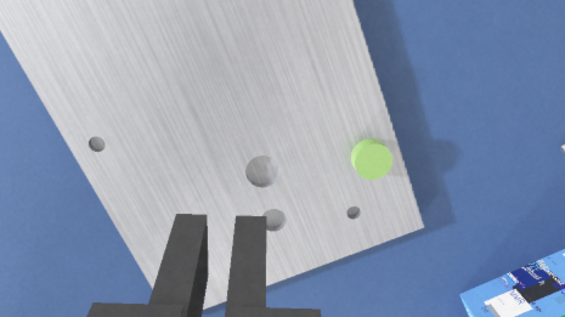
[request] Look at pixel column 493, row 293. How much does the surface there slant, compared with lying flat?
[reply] Roughly 90°
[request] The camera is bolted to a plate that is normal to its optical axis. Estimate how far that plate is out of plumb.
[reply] Roughly 70°
